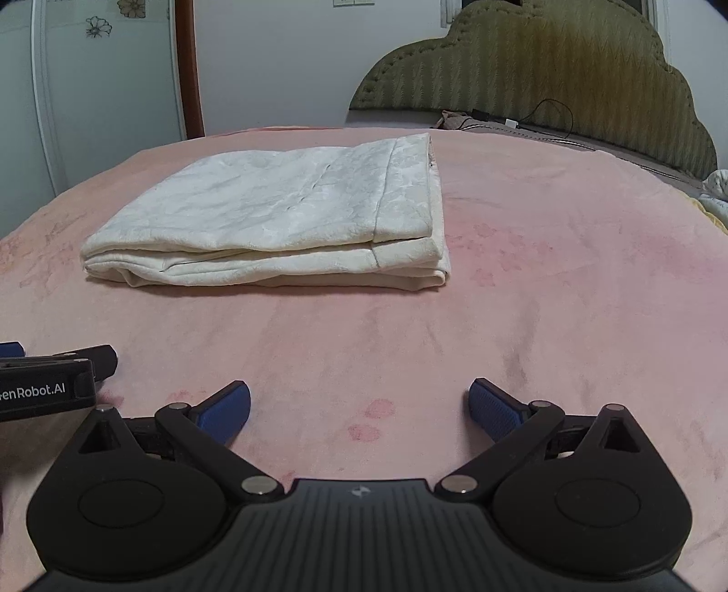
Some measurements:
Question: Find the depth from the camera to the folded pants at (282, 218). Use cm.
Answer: About 20 cm from the camera.

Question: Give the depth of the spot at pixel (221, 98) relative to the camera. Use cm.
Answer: The spot at pixel (221, 98) sits about 124 cm away.

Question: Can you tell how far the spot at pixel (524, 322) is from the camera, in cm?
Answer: Looks like 18 cm.

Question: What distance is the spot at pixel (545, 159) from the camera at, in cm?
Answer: I'd say 42 cm.

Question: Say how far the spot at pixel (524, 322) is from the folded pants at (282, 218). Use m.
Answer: approx 0.16 m

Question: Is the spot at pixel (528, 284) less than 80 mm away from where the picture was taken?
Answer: nope

